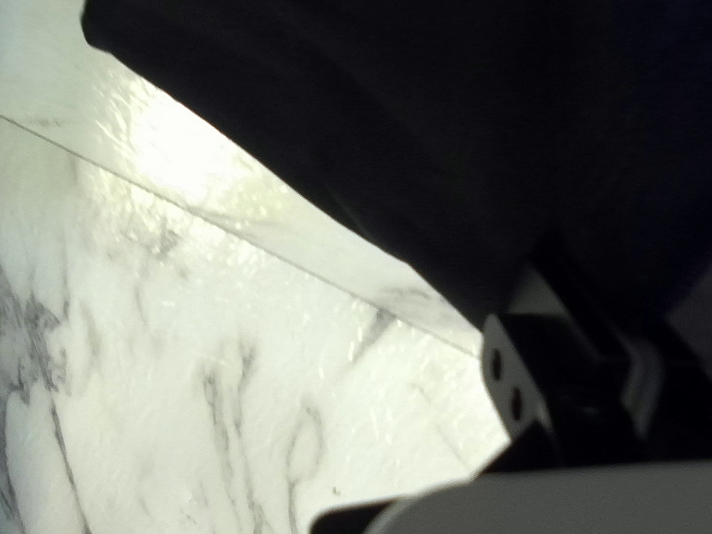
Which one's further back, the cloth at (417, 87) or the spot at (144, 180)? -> The spot at (144, 180).
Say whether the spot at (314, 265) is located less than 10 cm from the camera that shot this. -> Nope.
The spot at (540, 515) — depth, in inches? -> 3 in.
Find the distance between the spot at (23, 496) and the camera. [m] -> 0.39 m.
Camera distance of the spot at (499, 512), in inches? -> 3 in.
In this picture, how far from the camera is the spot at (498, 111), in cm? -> 20 cm.
